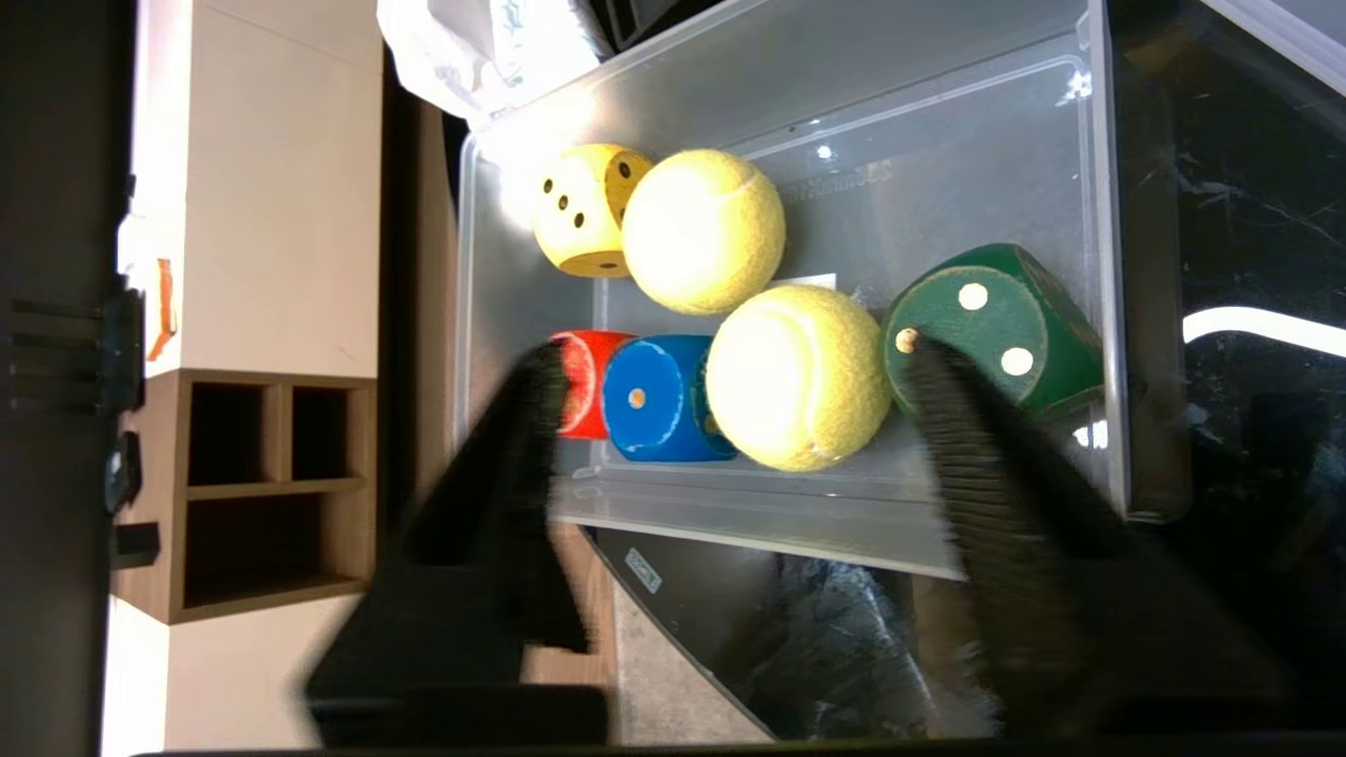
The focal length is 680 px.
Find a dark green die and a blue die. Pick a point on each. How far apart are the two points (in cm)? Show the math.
Dark green die: pixel (999, 332), depth ≈ 18.1 cm
Blue die: pixel (656, 400), depth ≈ 26.0 cm
Gap across the image ≈ 9.7 cm
Depth gap = 26.0 - 18.1 = 7.9 cm
Total distance = sqrt(gap across the image^2 + depth gap^2) = sqrt(9.7^2 + 7.9^2) = 12.5 cm
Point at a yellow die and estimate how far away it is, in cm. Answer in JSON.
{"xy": [576, 209], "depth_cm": 29.6}
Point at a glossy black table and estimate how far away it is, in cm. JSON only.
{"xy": [1221, 188], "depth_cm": 19.5}
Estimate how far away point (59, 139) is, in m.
1.023
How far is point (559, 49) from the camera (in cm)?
34.3
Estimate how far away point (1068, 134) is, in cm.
22.1
